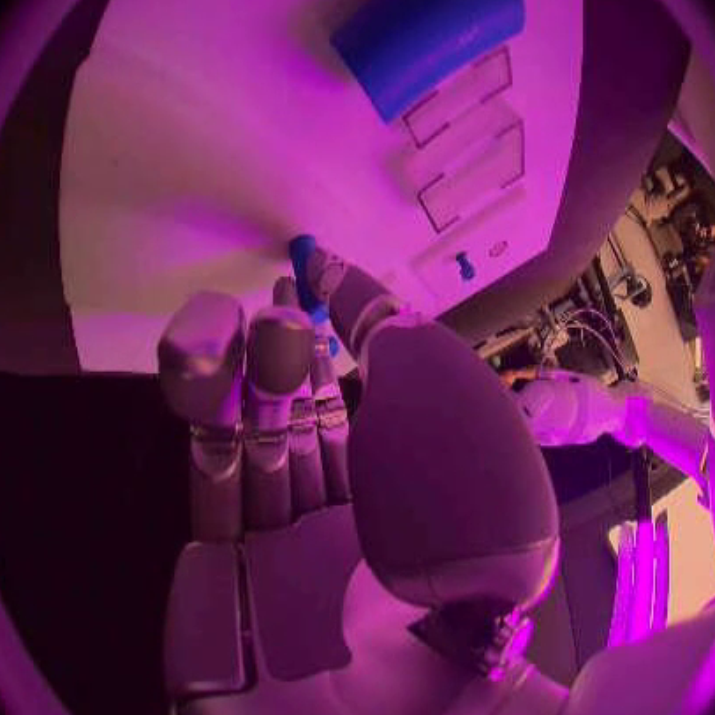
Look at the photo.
How far does the point at (543, 169) lie from the point of view of this shot? Around 13.3 cm
Depth-wise, how much farther is the point at (506, 291) than the point at (199, 155)? Around 29.1 cm
What's the z-distance of the point at (457, 277) from the camera? Around 24.7 cm
From this vantage point, how far off is the point at (298, 141)? Around 8.8 cm
What depth would a depth sensor at the camera report for the point at (161, 270)? Around 10.5 cm
How far is it from the point at (161, 270) over to the point at (296, 110)? Around 9.9 cm
